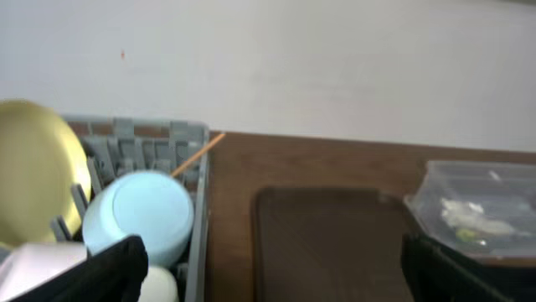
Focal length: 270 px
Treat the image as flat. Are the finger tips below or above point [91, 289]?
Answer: above
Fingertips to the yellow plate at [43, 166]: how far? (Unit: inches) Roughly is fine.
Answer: 16
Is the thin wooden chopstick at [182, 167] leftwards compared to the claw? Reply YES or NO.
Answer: YES
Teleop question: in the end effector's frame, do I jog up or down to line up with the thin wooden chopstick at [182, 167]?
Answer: down
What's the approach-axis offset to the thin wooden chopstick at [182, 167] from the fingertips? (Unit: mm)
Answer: 287
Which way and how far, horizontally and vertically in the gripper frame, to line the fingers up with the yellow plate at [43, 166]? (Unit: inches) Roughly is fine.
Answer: left by 12, down by 4
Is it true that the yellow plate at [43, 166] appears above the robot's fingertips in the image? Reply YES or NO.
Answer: YES
